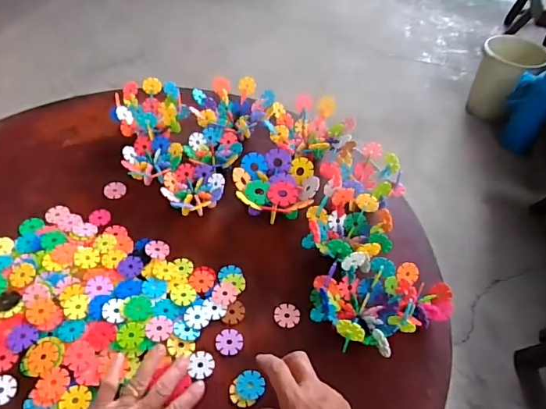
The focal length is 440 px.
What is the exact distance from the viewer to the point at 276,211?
62.3 centimetres

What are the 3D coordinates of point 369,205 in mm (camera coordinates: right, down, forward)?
(133, 2, 615)

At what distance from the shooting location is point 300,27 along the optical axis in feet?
6.66

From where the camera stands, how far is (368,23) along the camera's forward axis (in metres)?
2.04

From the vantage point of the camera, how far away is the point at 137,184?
68.1 cm

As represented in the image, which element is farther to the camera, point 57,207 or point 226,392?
point 57,207

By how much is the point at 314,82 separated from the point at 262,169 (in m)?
1.23

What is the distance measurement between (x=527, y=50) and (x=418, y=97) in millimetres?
372

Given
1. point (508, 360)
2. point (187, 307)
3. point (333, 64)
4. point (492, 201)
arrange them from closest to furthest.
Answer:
point (187, 307) < point (508, 360) < point (492, 201) < point (333, 64)

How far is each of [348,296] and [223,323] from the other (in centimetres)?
15.7

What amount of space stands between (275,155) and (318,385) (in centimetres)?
36.8

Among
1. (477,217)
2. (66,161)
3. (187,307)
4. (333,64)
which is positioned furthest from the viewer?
(333,64)

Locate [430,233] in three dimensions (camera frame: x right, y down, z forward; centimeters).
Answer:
(46.0, 8.6, 130.7)

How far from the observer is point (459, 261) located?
1205 mm

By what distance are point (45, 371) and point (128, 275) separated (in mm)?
140

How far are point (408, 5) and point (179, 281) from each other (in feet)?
6.50

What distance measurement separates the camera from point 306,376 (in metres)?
0.41

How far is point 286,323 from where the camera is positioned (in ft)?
1.80

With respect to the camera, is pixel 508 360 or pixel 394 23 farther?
pixel 394 23

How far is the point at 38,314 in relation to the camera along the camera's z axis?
0.52 meters

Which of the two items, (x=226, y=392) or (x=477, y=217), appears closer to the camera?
(x=226, y=392)

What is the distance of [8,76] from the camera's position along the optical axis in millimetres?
1603

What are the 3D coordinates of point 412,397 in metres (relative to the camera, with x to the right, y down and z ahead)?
(0.154, 0.214, 0.492)
